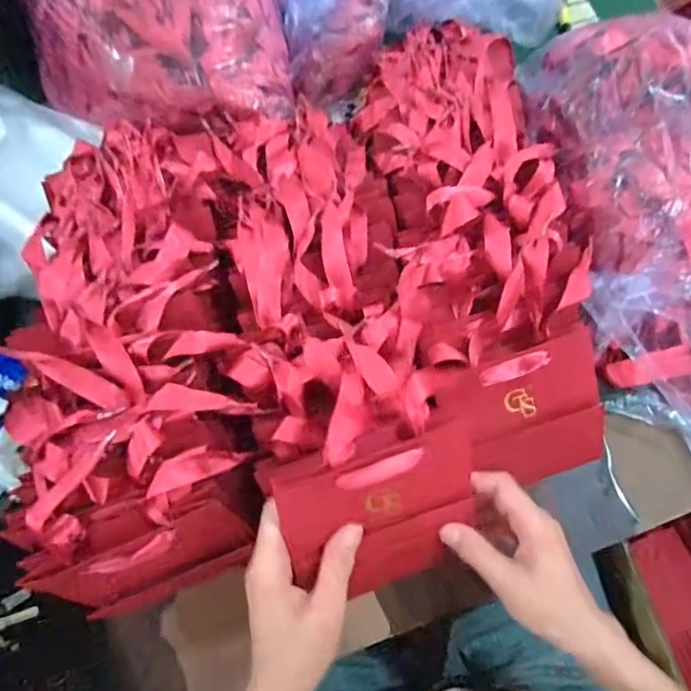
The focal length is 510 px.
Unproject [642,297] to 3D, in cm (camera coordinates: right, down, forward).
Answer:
(23.4, -3.7, 37.9)

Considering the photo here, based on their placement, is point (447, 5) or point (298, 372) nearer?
point (298, 372)

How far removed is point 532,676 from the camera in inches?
18.54

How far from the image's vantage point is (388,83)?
1.660 ft

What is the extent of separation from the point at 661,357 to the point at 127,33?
0.568 m

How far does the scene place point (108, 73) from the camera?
1.720 feet

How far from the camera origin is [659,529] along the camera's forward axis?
792 millimetres

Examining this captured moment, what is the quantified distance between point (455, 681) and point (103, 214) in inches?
21.78

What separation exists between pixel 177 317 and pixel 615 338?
1.177ft

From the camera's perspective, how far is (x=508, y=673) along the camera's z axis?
48.0 centimetres

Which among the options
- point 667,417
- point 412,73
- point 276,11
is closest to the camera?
point 667,417

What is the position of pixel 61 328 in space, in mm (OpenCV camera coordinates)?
(-211, -11, 406)

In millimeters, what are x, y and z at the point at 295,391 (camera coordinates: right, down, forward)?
(-36, 36, 389)

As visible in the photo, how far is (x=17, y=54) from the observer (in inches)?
23.73

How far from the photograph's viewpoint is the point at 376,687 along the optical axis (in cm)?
50.5

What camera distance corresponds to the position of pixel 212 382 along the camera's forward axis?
16.71 inches

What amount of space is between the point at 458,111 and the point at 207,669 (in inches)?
21.23

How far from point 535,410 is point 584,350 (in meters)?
0.065

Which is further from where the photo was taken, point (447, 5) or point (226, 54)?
point (447, 5)

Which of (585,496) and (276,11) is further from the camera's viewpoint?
(276,11)

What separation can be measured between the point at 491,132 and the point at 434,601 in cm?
42.3

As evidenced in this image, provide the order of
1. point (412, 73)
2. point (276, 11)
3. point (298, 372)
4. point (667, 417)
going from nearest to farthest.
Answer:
point (298, 372), point (667, 417), point (412, 73), point (276, 11)

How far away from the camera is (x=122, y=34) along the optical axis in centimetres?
51.1
